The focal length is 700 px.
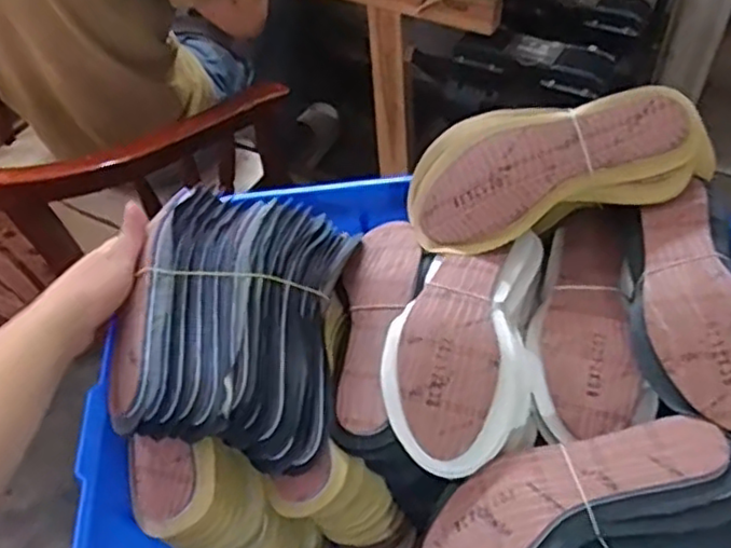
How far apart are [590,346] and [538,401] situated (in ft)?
0.201

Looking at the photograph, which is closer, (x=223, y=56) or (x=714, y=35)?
(x=223, y=56)

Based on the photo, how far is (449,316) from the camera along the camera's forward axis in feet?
1.825

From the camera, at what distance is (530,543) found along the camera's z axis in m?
0.476

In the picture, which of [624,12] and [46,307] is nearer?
[46,307]

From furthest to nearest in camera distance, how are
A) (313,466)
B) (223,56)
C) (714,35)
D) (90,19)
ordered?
1. (714,35)
2. (223,56)
3. (90,19)
4. (313,466)

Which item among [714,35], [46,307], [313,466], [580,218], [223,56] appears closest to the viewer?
[46,307]

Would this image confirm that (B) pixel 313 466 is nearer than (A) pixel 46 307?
No

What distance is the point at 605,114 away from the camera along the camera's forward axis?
59.1cm

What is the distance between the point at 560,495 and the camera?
0.491 meters

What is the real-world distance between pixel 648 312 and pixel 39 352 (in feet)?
1.499

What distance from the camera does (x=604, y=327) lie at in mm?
577

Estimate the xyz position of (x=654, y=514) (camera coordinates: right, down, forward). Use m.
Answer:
(0.198, 0.164, 0.478)

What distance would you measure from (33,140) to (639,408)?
51.13 inches

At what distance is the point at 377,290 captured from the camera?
2.044ft

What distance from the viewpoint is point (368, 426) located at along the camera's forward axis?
56.1cm

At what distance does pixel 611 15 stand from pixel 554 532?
1004 mm

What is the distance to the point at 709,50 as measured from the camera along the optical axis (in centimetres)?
148.7

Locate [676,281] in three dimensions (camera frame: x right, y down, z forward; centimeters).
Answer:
(24.1, 0.5, 54.3)

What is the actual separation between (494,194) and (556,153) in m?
0.062

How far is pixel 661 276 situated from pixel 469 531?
0.812 feet

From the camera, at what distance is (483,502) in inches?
20.28

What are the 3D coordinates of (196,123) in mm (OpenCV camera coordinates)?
(-255, -228, 1059)
